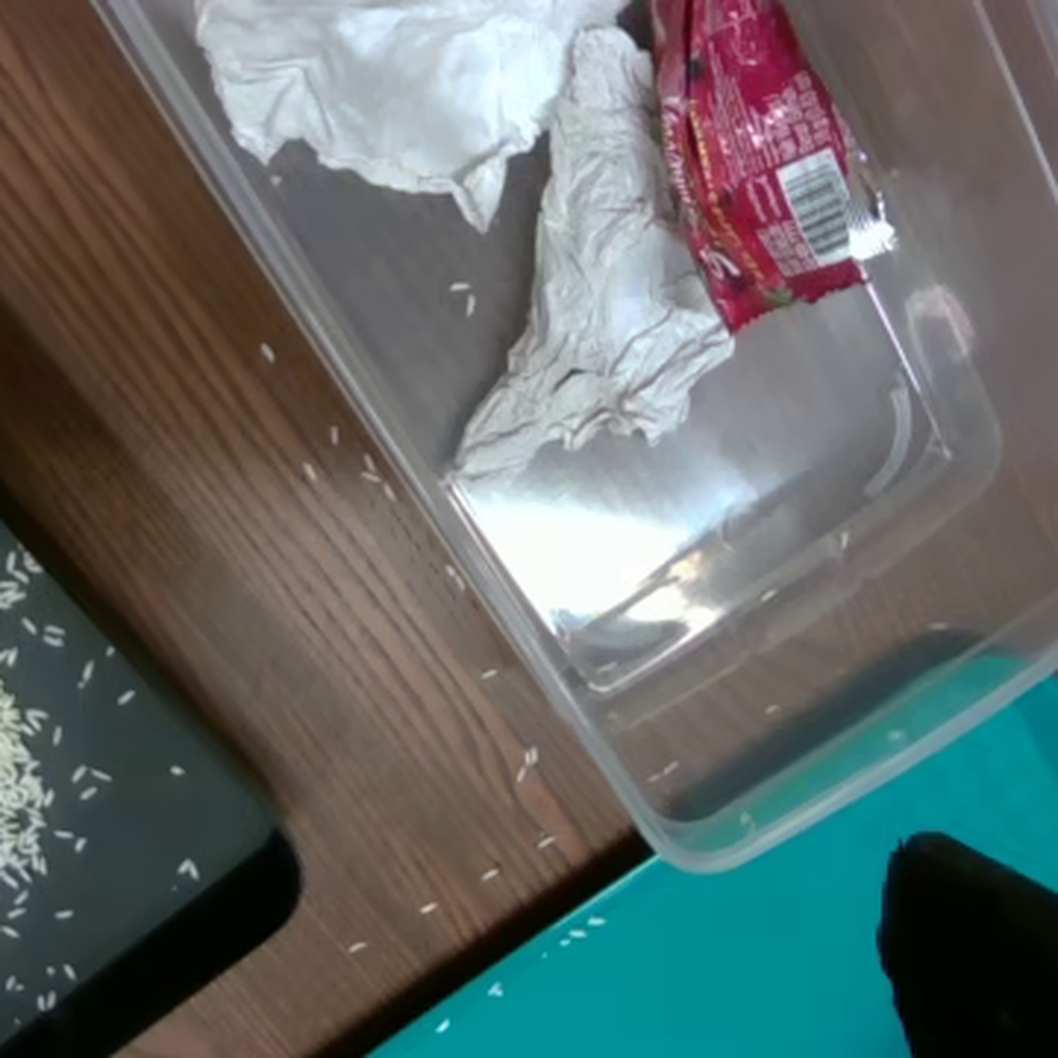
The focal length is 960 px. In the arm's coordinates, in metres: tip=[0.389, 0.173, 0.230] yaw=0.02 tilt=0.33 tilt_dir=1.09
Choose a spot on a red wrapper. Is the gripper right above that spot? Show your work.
Red wrapper: at (759, 145)
Going straight down, the gripper lands at: (319, 513)
Offset right in the picture ≈ 0.127 m
Offset up in the picture ≈ 0.115 m
Picture right, in the arm's axes = (cos(yaw), sin(yaw)) = (cos(0.02), sin(0.02)) = (1.000, 0.020)
Picture up, in the arm's axes = (-sin(yaw), cos(yaw)) = (-0.020, 1.000)
Move = offset right × picture right + offset up × picture up = 0.127 × (1.000, 0.020) + 0.115 × (-0.020, 1.000) = (0.125, 0.118) m
New position = tip + move = (0.389, 0.173) + (0.125, 0.118) = (0.514, 0.291) m
Distance to move = √(0.125² + 0.118²) = 0.172 m
Lined up (within 0.02 m)? 0.172 ≥ 0.02, so no
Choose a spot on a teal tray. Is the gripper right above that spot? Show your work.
Teal tray: at (700, 965)
Going straight down, the gripper lands at: (319, 513)
Offset right in the picture ≈ 0.148 m
Offset up in the picture ≈ -0.182 m
Picture right, in the arm's axes = (cos(yaw), sin(yaw)) = (cos(0.02), sin(0.02)) = (1.000, 0.020)
Picture up, in the arm's axes = (-sin(yaw), cos(yaw)) = (-0.020, 1.000)
Move = offset right × picture right + offset up × picture up = 0.148 × (1.000, 0.020) + (-0.182) × (-0.020, 1.000) = (0.152, -0.179) m
New position = tip + move = (0.389, 0.173) + (0.152, -0.179) = (0.541, -0.006) m
Distance to move = √(0.152² + (-0.179)²) = 0.235 m
Lined up (within 0.02 m)? 0.235 ≥ 0.02, so no
